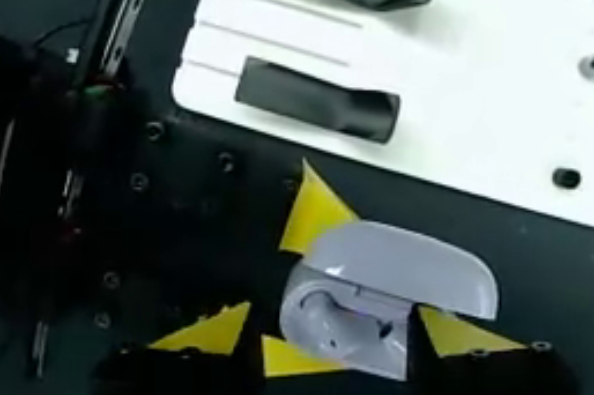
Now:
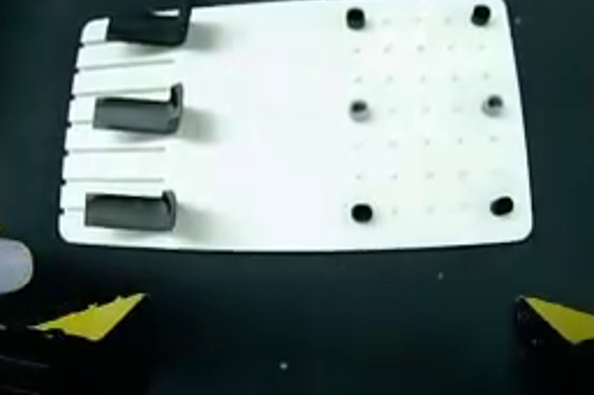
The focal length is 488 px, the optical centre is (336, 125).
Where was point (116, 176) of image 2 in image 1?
[284, 41]
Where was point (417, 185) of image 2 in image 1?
out of view
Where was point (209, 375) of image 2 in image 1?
hidden
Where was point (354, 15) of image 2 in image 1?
out of view
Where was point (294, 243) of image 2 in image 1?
[489, 190]
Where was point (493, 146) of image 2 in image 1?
out of view
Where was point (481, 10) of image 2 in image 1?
out of view
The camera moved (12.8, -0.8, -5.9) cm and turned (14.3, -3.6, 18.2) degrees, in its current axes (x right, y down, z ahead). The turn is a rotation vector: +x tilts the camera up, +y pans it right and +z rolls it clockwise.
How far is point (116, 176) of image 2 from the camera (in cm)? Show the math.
Same point in image 1: (284, 41)
Lens distortion: too large to triangulate
Depth ≈ 29.2 cm
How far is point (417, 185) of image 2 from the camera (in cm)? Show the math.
Same point in image 1: out of view, so can't triangulate
Depth ≈ 27.7 cm
